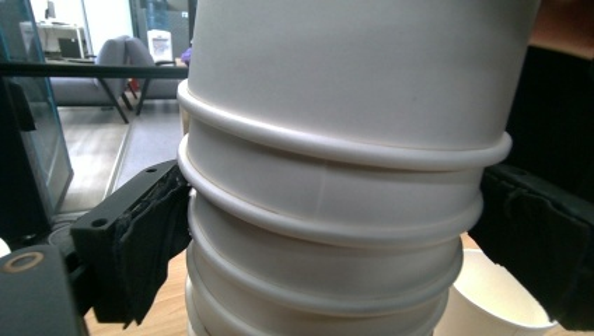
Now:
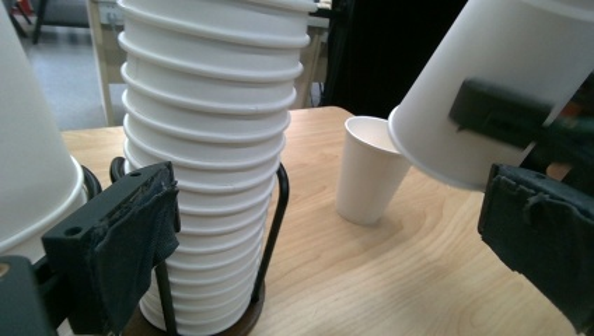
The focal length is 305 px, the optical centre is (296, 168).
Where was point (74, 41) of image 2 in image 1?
[167, 110]
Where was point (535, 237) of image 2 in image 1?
on the gripper
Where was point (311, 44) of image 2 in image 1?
hidden
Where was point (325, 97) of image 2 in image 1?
hidden
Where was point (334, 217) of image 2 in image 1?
out of view
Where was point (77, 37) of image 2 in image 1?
[170, 106]
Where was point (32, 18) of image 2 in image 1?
[138, 94]
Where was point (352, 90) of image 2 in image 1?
hidden
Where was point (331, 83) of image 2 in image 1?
hidden
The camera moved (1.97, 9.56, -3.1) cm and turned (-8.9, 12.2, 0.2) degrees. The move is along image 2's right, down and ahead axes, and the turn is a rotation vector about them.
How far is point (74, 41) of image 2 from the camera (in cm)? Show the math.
Match in image 1: (167, 110)
Lens distortion: small
With the camera's turn undone = (167, 110) rotated by (8.9, -12.2, -0.2) degrees = (72, 48)
Disparity in y = 48 - 41 = 7 px, too small to triangulate
Estimated depth ≈ 296.1 cm
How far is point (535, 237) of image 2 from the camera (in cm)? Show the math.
Match in image 1: it moves with the camera, so can't triangulate
Estimated depth ≈ 7.2 cm
